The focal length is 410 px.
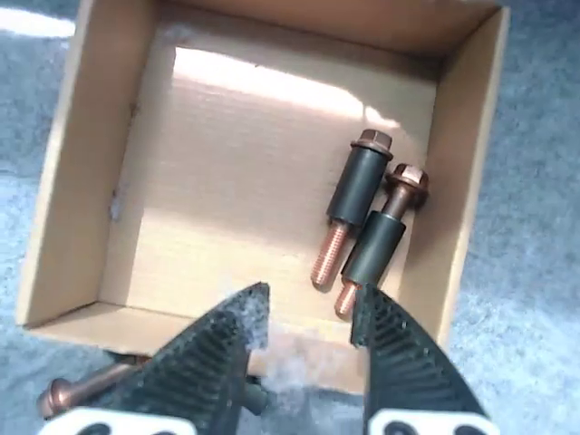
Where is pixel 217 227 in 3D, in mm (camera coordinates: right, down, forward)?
(-40, 5, 194)

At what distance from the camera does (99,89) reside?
0.159m

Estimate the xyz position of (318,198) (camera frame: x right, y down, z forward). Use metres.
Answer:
(0.009, -0.010, 0.196)

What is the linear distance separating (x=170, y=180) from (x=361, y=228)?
0.093 meters

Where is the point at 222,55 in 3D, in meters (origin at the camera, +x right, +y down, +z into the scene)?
(-0.037, -0.077, 0.195)

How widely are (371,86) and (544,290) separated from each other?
0.132 metres

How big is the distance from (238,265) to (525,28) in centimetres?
18.4

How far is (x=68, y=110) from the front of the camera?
0.142 m

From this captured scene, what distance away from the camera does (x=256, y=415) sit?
0.600 ft

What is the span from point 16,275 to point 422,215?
7.48 inches

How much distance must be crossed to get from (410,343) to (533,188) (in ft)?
0.471

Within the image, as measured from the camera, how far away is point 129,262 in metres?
0.191

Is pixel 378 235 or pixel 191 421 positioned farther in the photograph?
pixel 378 235

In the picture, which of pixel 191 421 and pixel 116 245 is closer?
pixel 191 421

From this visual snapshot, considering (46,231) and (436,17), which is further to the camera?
(436,17)

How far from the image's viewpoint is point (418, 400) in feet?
0.268

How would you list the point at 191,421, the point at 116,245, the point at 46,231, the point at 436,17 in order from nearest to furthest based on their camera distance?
the point at 191,421
the point at 46,231
the point at 436,17
the point at 116,245

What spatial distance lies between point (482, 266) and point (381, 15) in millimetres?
125

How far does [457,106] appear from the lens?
17.2cm

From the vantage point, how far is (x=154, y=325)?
172mm

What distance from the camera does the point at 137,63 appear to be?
0.609 ft

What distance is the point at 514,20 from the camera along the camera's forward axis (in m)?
0.204

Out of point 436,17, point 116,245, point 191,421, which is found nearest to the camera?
point 191,421
